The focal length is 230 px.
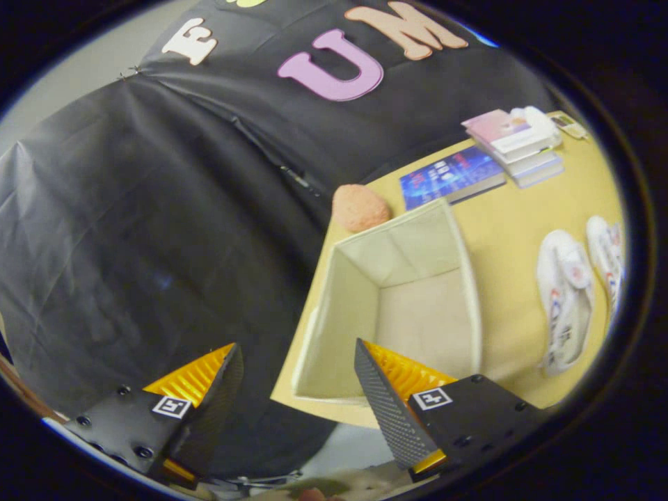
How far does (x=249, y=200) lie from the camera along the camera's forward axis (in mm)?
771

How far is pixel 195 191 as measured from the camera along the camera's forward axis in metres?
0.592

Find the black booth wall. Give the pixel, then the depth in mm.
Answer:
[124,223], 416 mm

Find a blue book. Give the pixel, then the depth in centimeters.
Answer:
(451,175), 49.6 centimeters

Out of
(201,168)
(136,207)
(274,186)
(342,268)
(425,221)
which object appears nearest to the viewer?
(425,221)

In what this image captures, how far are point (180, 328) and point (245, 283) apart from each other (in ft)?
0.822

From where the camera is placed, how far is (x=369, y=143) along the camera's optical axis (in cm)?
80.2

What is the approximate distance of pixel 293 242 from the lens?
88.3 cm

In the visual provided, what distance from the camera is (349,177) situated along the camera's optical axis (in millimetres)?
929

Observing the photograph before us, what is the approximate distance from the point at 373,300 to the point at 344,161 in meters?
0.695

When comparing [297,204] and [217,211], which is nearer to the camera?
[217,211]

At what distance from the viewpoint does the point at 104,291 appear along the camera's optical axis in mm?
342

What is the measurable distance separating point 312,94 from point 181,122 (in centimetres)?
49.9

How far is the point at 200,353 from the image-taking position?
47.6 cm

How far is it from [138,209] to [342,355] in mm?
648

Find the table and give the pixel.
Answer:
(509, 230)

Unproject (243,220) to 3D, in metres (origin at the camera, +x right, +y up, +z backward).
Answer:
(-0.294, 0.114, -0.700)

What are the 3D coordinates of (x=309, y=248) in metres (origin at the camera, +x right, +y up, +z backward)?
(-0.100, 0.012, -0.927)

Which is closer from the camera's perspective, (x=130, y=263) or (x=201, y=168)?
(x=130, y=263)

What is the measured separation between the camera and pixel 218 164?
69.3cm
